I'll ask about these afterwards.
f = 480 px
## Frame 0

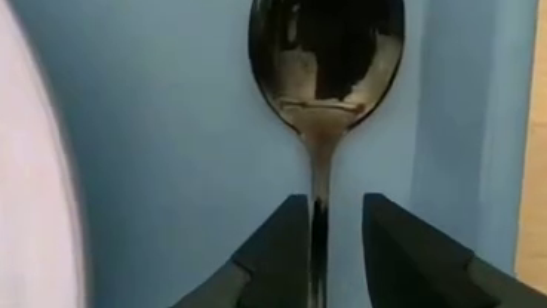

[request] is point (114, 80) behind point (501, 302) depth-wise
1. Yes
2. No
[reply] 1. Yes
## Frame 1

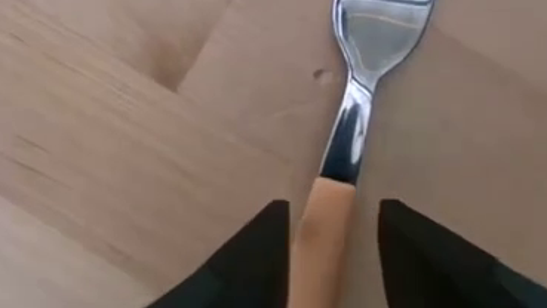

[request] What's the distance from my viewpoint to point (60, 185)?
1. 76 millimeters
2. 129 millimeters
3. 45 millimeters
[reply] 2. 129 millimeters
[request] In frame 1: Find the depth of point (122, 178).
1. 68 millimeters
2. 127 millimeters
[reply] 2. 127 millimeters
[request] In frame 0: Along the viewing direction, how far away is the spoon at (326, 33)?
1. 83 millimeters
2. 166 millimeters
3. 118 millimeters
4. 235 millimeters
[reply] 3. 118 millimeters
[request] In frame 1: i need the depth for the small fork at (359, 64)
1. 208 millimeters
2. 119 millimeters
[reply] 2. 119 millimeters
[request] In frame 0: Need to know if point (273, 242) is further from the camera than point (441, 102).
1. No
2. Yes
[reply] 1. No
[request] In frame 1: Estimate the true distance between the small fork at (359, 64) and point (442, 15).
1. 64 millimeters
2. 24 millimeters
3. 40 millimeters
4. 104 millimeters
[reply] 2. 24 millimeters
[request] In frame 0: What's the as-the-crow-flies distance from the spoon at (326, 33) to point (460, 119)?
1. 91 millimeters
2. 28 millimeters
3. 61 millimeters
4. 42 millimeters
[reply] 4. 42 millimeters
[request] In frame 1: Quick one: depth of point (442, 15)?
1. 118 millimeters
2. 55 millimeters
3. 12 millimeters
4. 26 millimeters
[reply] 1. 118 millimeters
